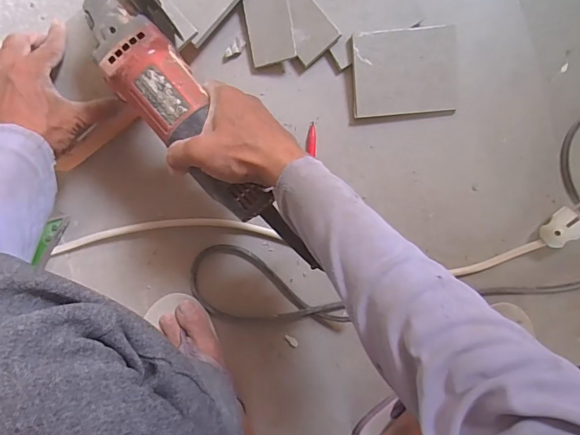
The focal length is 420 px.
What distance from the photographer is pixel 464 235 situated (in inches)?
19.55

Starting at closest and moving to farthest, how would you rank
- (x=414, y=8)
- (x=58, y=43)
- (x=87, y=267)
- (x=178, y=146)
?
(x=178, y=146) < (x=58, y=43) < (x=414, y=8) < (x=87, y=267)

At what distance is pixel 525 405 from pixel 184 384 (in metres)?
0.197

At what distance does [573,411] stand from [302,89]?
0.389 meters

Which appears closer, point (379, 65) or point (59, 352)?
point (59, 352)

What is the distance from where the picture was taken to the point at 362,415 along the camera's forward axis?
0.517m

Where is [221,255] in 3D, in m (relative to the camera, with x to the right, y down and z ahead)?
(-0.082, 0.046, 0.506)

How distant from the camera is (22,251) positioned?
357mm

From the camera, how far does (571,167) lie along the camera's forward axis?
47.3 cm

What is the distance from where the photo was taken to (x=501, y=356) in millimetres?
241

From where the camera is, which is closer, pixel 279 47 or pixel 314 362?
pixel 279 47

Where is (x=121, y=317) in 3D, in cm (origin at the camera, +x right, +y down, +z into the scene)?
(-8.5, 5.0, 21.6)

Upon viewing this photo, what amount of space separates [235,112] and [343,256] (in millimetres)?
148

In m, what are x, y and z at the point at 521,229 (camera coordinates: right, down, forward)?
(0.270, 0.013, 0.489)

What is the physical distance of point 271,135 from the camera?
1.098 feet

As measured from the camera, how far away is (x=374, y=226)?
30.0 centimetres

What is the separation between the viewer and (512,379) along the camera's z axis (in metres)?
0.229

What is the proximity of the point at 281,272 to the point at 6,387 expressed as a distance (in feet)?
1.220

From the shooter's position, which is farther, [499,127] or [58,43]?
[499,127]

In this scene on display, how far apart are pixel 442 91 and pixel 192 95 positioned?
282 mm

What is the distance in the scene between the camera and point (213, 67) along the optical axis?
49.0 centimetres

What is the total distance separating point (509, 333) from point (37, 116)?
0.414 m

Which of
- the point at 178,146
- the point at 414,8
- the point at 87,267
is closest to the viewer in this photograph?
the point at 178,146
